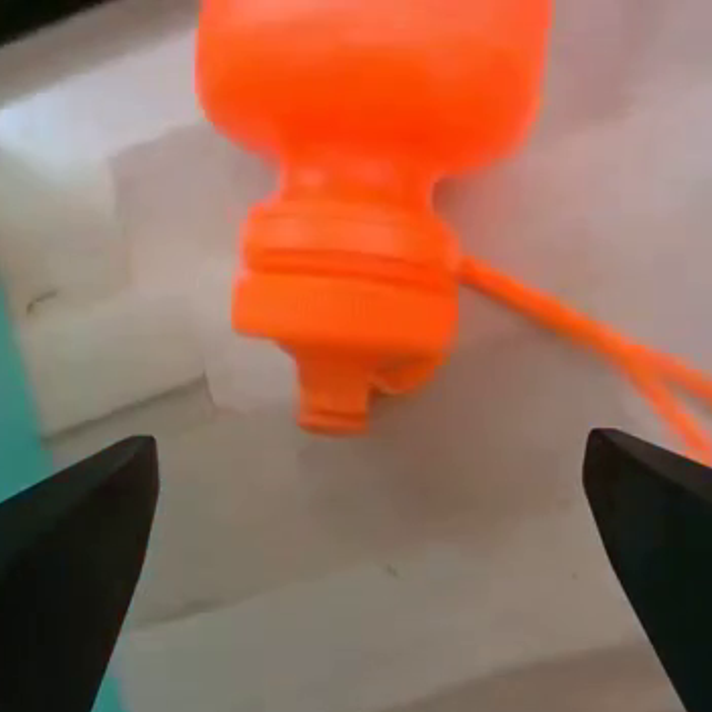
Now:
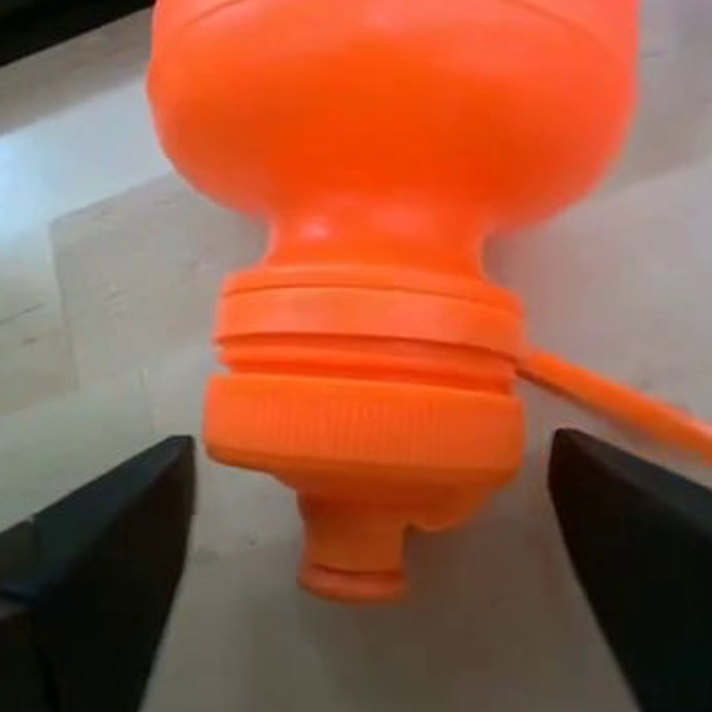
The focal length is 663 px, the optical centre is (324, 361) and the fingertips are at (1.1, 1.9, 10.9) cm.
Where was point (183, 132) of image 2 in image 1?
[219, 101]
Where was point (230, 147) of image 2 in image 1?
[253, 114]
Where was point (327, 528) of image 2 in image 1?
[316, 381]
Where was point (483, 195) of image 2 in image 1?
[429, 155]
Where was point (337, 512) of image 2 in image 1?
[323, 370]
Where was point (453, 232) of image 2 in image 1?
[409, 180]
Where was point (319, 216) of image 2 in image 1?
[315, 165]
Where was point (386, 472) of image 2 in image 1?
[352, 342]
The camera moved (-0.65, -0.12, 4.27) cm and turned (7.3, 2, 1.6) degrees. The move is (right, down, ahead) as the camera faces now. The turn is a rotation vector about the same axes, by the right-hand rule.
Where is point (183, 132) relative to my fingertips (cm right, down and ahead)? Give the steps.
In image 1: (219, 101)
Lens distortion: small
Corrected for the turn = (219, 101) rotated by (-7.3, -2, -1.6) degrees = (194, 196)
Disparity in y = 196 - 132 = 64 px
Pixels from centre = 196 - 361 = -165 px
Depth = (focal length · move down - pixels from centre · move ahead) / disparity = (663 · (-0.12) - (-165) · 4.27) / 64 = (-79.56 - (-704.55)) / 64 = 624.99 / 64 = 9.8 cm
Right of the camera = (x - centre x) · depth / focal length = (183 - 324) · 9.8 / 663 = -2.1 cm
Down from the camera = (y - centre y) · depth / focal length = (132 - 361) · 9.8 / 663 = -3.4 cm
Offset = (right, down, depth) - fingertips = (-2.1, -3.4, 9.8) - (1.1, 1.9, 10.9) = (-3.2, -5.3, -1.1) cm
Would closing now pinch that exact spot? no
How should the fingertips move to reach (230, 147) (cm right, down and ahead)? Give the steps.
In image 1: (253, 114)
Lens distortion: small
Corrected for the turn = (253, 114) rotated by (-7.3, -2, -1.6) degrees = (227, 208)
Disparity in y = 208 - 147 = 61 px
Pixels from centre = 208 - 361 = -153 px
Depth = (focal length · move down - pixels from centre · move ahead) / disparity = (663 · (-0.12) - (-153) · 4.27) / 61 = (-79.56 - (-653.31)) / 61 = 573.75 / 61 = 9.4 cm
Right of the camera = (x - centre x) · depth / focal length = (230 - 324) · 9.4 / 663 = -1.3 cm
Down from the camera = (y - centre y) · depth / focal length = (147 - 361) · 9.4 / 663 = -3.0 cm
Offset = (right, down, depth) - fingertips = (-1.3, -3.0, 9.4) - (1.1, 1.9, 10.9) = (-2.4, -4.9, -1.5) cm
Would closing now pinch that exact spot? no
